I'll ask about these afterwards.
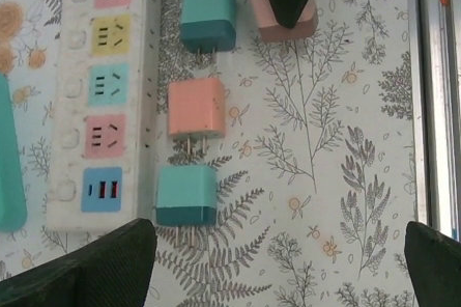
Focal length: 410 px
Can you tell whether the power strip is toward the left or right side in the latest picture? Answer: left
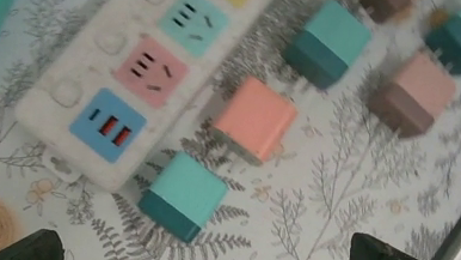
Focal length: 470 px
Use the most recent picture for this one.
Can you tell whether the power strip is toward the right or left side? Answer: left
